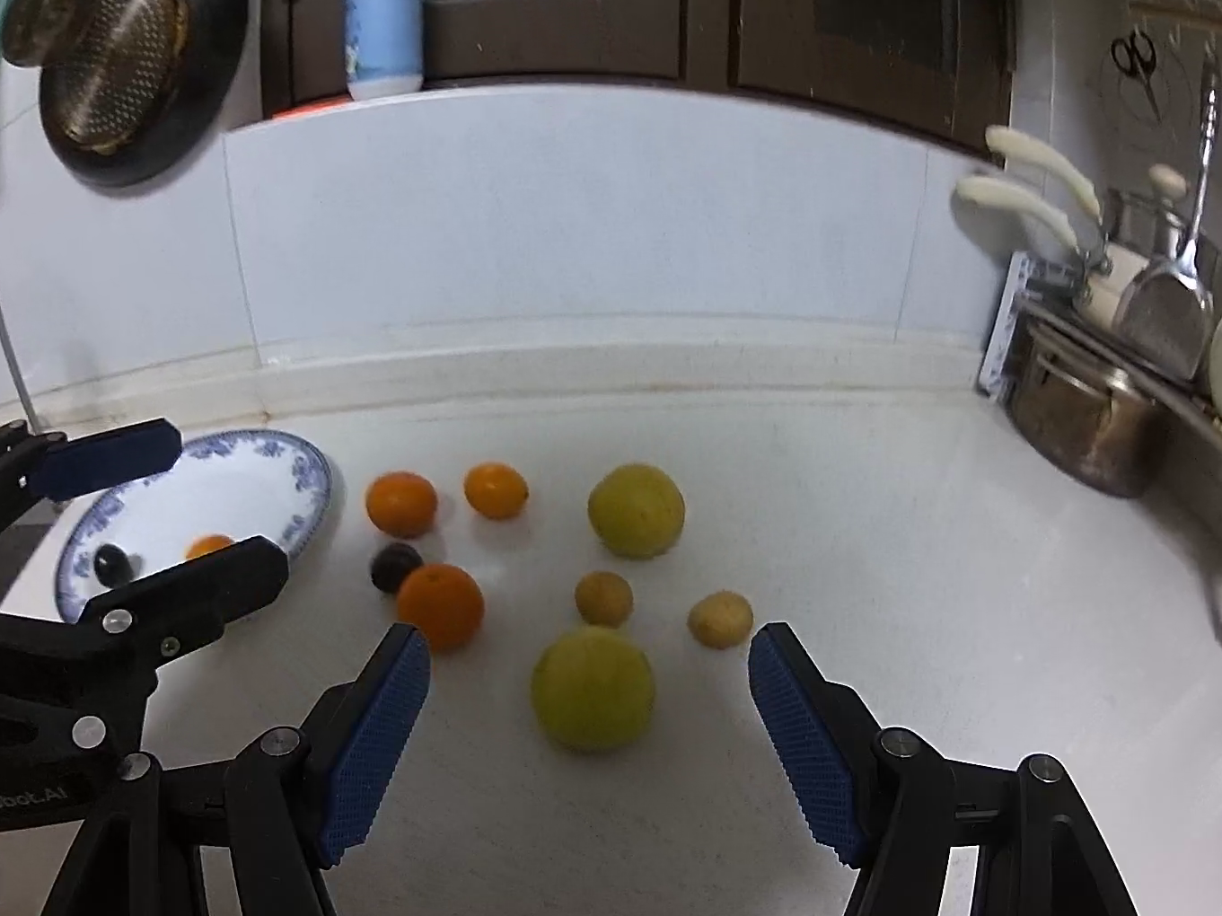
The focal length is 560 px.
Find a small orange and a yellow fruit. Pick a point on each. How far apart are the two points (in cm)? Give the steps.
Small orange: pixel (438, 597), depth ≈ 22.0 cm
Yellow fruit: pixel (603, 597), depth ≈ 24.3 cm
Difference in the image plane ≈ 6.9 cm
Depth difference = 24.3 − 22.0 = 2.3 cm
Total distance = √(difference in the image plane² + depth difference²) = √(6.9² + 2.3²) = 7.3 cm
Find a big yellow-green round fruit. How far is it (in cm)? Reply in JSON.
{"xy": [593, 686], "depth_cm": 17.8}
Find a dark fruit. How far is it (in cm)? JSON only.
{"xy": [393, 560], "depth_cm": 25.4}
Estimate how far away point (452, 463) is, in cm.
35.9
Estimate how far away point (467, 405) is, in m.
0.424
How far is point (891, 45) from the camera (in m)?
0.340
